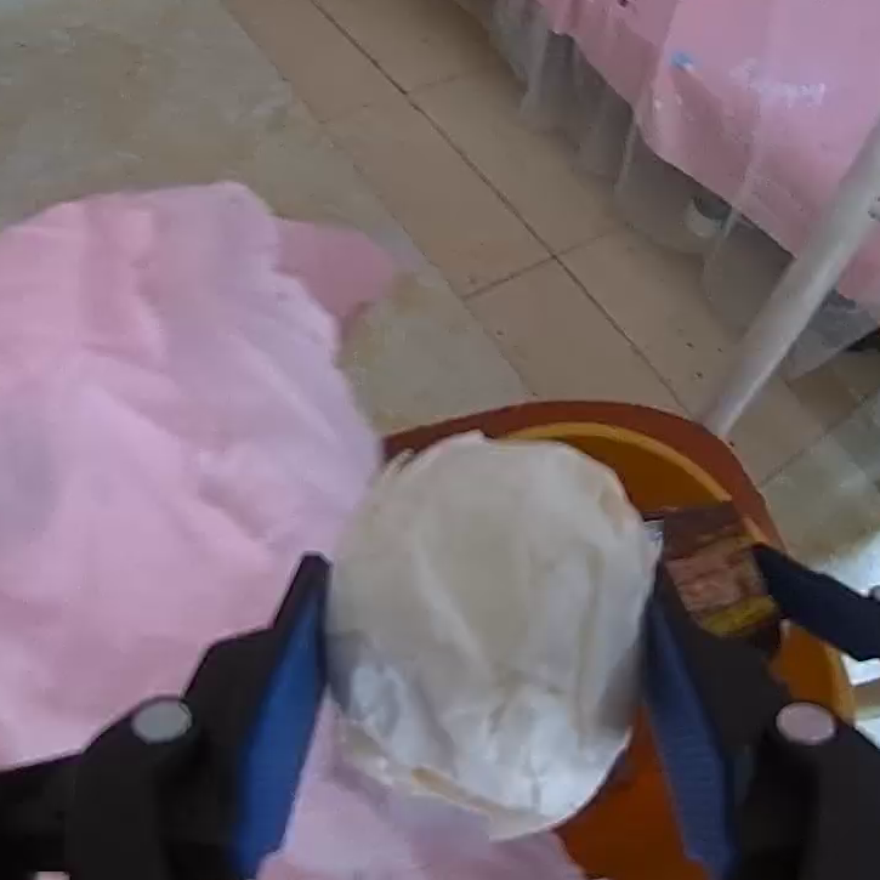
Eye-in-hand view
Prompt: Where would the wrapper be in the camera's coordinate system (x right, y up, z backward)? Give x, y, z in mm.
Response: (68, -49, -208)

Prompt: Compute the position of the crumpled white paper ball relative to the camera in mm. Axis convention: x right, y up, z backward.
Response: (1, -32, -100)

